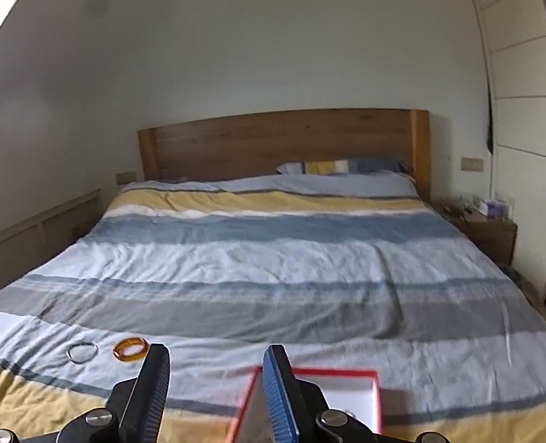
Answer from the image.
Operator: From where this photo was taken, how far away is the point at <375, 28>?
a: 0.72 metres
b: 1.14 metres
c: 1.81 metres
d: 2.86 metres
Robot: c
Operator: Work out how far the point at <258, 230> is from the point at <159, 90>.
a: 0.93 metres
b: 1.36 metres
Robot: b
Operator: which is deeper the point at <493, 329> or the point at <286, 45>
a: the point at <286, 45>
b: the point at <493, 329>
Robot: a
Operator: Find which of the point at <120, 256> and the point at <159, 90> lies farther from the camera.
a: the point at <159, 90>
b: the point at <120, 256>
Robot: a
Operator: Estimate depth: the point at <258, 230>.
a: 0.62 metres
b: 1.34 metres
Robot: b
